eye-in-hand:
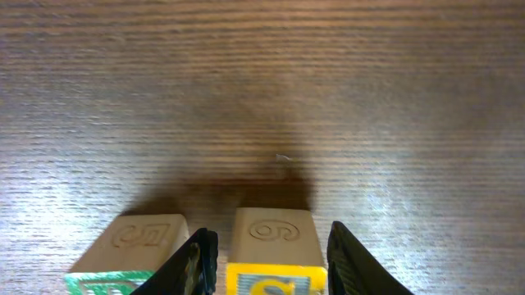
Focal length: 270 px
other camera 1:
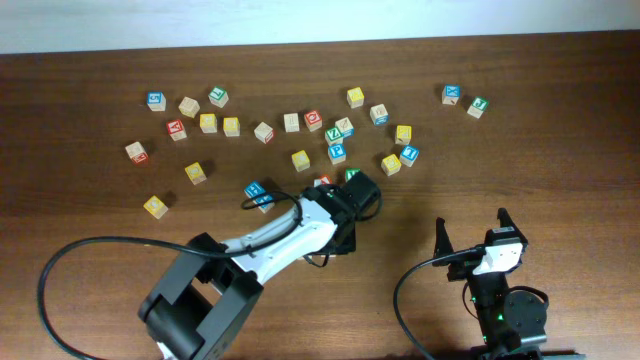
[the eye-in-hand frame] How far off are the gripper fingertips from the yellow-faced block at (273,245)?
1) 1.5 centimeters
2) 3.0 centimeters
1) 1.5 centimeters
